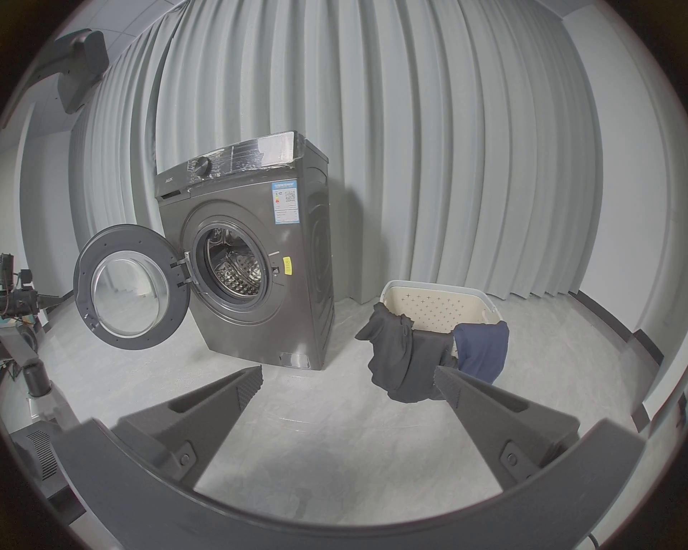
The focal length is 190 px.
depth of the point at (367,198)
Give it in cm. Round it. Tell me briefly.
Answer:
Close to 92 cm.
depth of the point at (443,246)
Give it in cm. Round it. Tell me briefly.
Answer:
Close to 105 cm.
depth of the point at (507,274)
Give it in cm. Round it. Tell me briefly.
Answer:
Close to 104 cm.
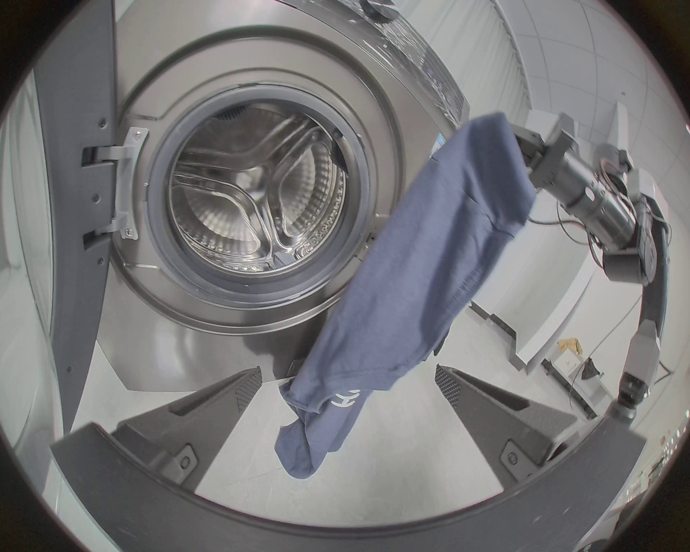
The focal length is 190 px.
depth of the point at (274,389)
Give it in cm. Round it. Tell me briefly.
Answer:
Close to 46 cm.
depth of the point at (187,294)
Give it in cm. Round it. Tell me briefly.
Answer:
Close to 22 cm.
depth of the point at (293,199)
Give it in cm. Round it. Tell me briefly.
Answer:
Close to 51 cm.
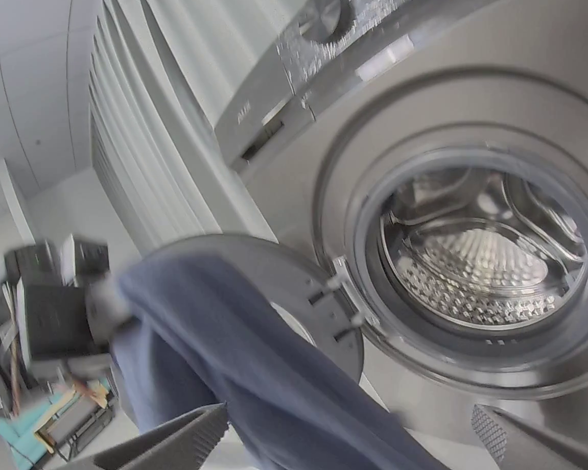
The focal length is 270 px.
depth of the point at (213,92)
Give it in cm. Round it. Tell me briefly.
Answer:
Close to 117 cm.
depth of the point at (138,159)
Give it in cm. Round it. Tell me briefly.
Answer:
Close to 180 cm.
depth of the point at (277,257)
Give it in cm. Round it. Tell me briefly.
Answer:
Close to 39 cm.
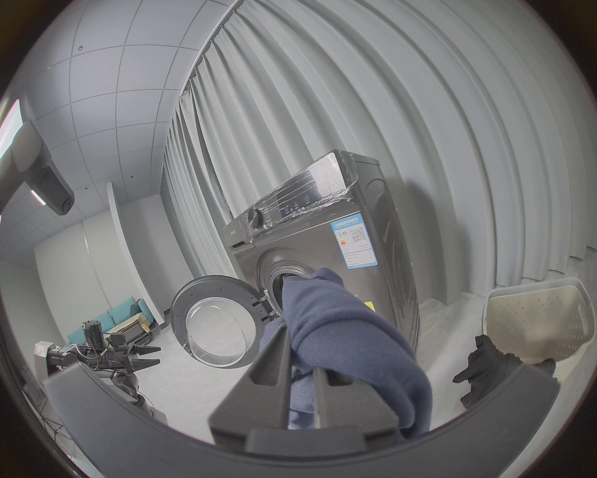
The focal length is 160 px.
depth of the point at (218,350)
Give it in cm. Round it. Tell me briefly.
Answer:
Close to 58 cm.
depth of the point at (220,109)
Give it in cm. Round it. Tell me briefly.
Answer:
Close to 108 cm.
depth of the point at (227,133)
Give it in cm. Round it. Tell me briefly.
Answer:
Close to 119 cm.
